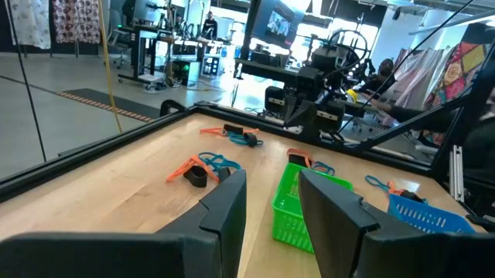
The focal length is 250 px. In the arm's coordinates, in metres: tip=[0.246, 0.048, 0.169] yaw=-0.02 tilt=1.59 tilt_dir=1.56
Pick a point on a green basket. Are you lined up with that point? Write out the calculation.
Green basket: pixel (289, 232)
Going straight down, the gripper lands: below the picture
Gap right in the picture ≈ 0.072 m
Gap up in the picture ≈ 0.171 m
Picture right, in the arm's axes = (cos(yaw), sin(yaw)) = (cos(-0.02), sin(-0.02)) = (1.000, -0.020)
Picture up, in the arm's axes = (-sin(yaw), cos(yaw)) = (0.020, 1.000)
Move = gap right · picture right + gap up · picture up = 0.072 · (1.000, -0.020) + 0.171 · (0.020, 1.000) = (0.075, 0.170) m
New position = tip + move = (0.246, 0.048) + (0.075, 0.170) = (0.321, 0.218) m
Distance to move = √(0.075² + 0.170²) = 0.186 m
Lined up (within 0.02 m)? 0.186 ≥ 0.02, so no
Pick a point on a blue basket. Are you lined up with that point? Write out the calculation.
Blue basket: pixel (434, 220)
Going straight down, the gripper lands: below the picture
Gap right in the picture ≈ 0.321 m
Gap up in the picture ≈ 0.244 m
Picture right, in the arm's axes = (cos(yaw), sin(yaw)) = (cos(-0.02), sin(-0.02)) = (1.000, -0.020)
Picture up, in the arm's axes = (-sin(yaw), cos(yaw)) = (0.020, 1.000)
Move = gap right · picture right + gap up · picture up = 0.321 · (1.000, -0.020) + 0.244 · (0.020, 1.000) = (0.326, 0.238) m
New position = tip + move = (0.246, 0.048) + (0.326, 0.238) = (0.572, 0.286) m
Distance to move = √(0.326² + 0.238²) = 0.404 m
Lined up (within 0.02 m)? 0.404 ≥ 0.02, so no
